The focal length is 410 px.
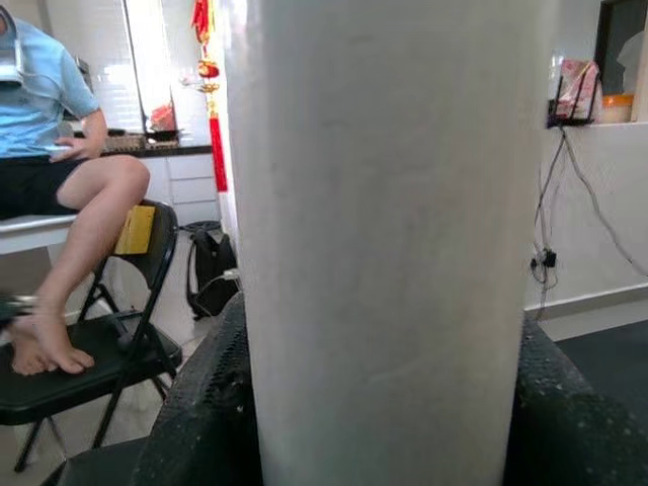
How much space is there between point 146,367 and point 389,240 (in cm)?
107.8

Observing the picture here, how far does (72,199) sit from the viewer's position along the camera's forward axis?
1105mm

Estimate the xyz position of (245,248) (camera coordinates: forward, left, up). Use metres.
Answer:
(0.059, 0.011, -0.001)

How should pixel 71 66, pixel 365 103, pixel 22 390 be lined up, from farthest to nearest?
1. pixel 71 66
2. pixel 22 390
3. pixel 365 103

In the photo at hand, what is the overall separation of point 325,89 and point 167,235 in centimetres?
98.7

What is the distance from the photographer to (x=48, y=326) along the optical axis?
38.31 inches

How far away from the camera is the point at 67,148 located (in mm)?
1248

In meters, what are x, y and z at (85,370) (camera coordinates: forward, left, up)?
(0.962, 0.554, -0.310)

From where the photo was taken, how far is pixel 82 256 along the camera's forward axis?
1.033 metres

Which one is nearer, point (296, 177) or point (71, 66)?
point (296, 177)

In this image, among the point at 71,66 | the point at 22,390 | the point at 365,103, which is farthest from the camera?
the point at 71,66

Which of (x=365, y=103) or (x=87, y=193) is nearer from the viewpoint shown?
(x=365, y=103)

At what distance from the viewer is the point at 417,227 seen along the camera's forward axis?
53 mm

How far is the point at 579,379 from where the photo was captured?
0.063 m

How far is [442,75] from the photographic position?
49 mm

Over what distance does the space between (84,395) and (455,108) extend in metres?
1.091

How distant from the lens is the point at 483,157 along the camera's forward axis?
0.173ft

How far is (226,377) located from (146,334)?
1.047 m

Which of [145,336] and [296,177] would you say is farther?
[145,336]

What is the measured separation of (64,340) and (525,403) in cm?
115.1

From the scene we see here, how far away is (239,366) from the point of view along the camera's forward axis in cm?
6.5

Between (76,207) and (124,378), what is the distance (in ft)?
1.606

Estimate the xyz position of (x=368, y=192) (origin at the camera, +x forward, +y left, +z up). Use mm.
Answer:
(52, -6, 6)
